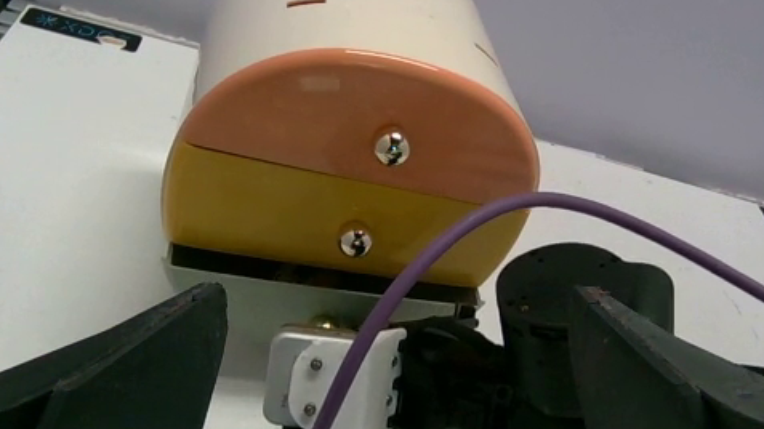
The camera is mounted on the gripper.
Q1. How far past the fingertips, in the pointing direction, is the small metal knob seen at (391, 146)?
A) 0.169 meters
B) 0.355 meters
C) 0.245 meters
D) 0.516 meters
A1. A)

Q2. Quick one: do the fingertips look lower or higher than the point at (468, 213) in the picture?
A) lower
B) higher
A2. A)

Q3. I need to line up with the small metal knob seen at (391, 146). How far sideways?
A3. 0.010 meters to the left

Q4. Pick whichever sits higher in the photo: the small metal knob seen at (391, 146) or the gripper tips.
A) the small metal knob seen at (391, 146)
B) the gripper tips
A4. A)

